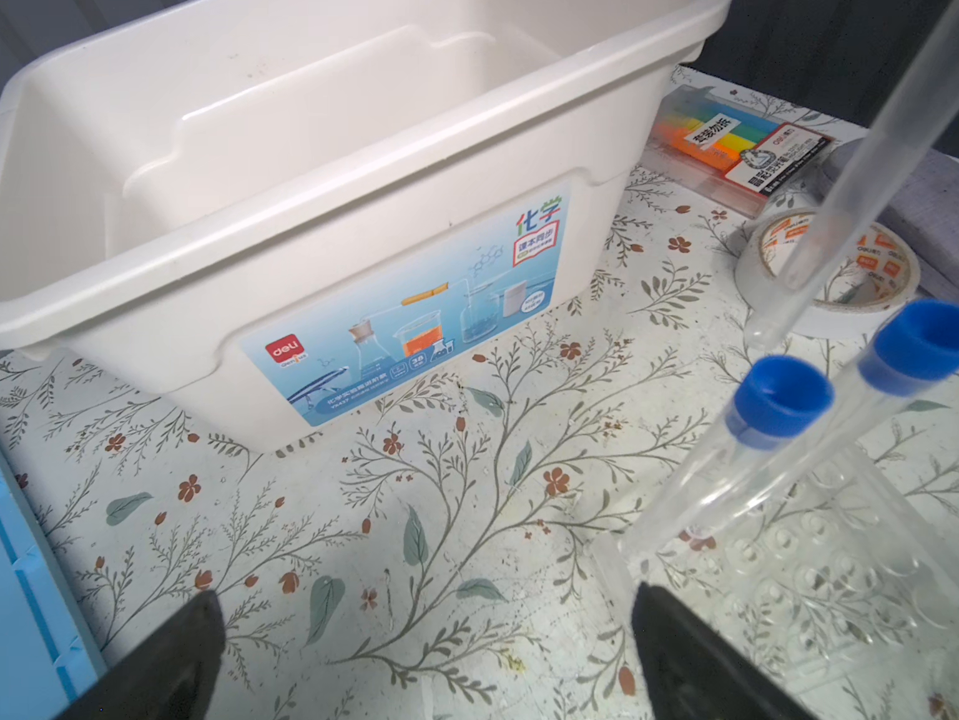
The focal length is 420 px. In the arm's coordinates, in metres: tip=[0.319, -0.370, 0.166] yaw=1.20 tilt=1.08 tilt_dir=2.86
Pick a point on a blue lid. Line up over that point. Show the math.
Blue lid: at (784, 393)
Going straight down, the gripper lands at: (469, 654)
Gap right in the image ≈ 0.083 m
Gap up in the image ≈ 0.037 m
Image right, in the arm's axes = (cos(yaw), sin(yaw)) = (cos(1.20), sin(1.20)) = (0.362, 0.932)
Image up, in the arm's axes = (-sin(yaw), cos(yaw)) = (-0.932, 0.362)
Move = gap right × image right + gap up × image up = 0.083 × (0.362, 0.932) + 0.037 × (-0.932, 0.362) = (-0.004, 0.091) m
New position = tip + move = (0.319, -0.370) + (-0.004, 0.091) = (0.315, -0.279) m
Length of the move = √((-0.004)² + 0.091²) = 0.091 m
Already lined up (within 0.02 m)? 0.091 ≥ 0.02, so no
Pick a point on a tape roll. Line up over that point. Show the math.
Tape roll: at (871, 286)
Going straight down, the gripper lands at: (469, 654)
Gap right in the image ≈ 0.285 m
Gap up in the image ≈ 0.194 m
Image right, in the arm's axes = (cos(yaw), sin(yaw)) = (cos(1.20), sin(1.20)) = (0.362, 0.932)
Image up, in the arm's axes = (-sin(yaw), cos(yaw)) = (-0.932, 0.362)
Move = gap right × image right + gap up × image up = 0.285 × (0.362, 0.932) + 0.194 × (-0.932, 0.362) = (-0.078, 0.336) m
New position = tip + move = (0.319, -0.370) + (-0.078, 0.336) = (0.241, -0.034) m
Length of the move = √((-0.078)² + 0.336²) = 0.345 m
Already lined up (within 0.02 m)? 0.345 ≥ 0.02, so no
